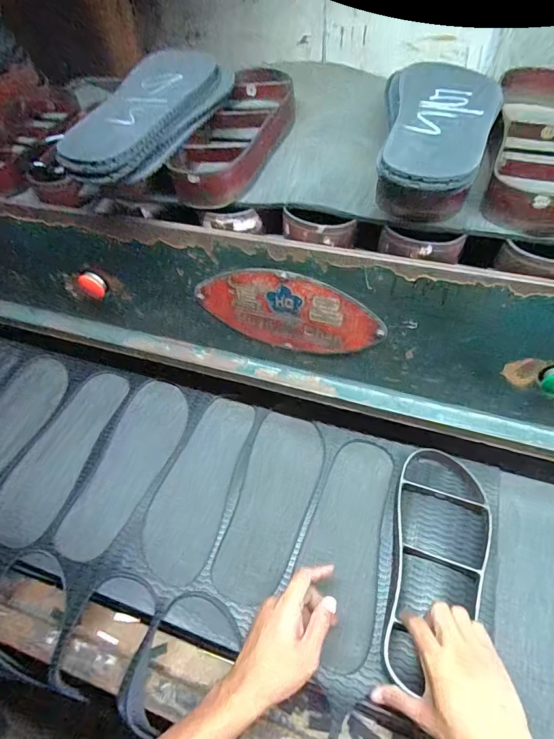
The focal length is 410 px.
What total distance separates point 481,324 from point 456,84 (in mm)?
247

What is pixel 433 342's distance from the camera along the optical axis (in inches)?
18.41

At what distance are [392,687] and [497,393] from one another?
33.8 cm

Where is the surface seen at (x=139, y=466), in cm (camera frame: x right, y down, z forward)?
(-20.7, 14.5, 62.2)

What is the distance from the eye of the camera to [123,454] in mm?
634

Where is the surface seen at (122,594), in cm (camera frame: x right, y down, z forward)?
(-19.2, 28.1, 51.4)

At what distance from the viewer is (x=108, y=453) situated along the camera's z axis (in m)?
0.64

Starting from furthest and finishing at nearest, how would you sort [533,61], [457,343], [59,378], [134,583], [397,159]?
[533,61] > [59,378] > [134,583] > [457,343] > [397,159]

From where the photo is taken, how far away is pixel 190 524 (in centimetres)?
57.1

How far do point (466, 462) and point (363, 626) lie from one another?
0.26 meters

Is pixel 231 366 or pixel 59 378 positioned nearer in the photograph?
pixel 231 366

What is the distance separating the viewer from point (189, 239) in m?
0.47

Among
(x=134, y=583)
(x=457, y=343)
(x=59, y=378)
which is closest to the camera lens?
(x=457, y=343)

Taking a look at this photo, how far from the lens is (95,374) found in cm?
73.2

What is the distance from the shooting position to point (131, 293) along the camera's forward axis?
585 millimetres

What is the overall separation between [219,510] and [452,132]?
516 millimetres

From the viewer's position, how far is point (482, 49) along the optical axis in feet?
3.87

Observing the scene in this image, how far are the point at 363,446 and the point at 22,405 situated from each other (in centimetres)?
57.4

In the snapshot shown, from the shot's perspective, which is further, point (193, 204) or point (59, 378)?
point (59, 378)

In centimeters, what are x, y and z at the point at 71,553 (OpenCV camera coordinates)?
(-27.5, 24.6, 55.1)

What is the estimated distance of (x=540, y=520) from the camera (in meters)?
0.54

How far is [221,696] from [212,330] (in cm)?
42.3

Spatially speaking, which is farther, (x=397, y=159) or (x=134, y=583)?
(x=134, y=583)
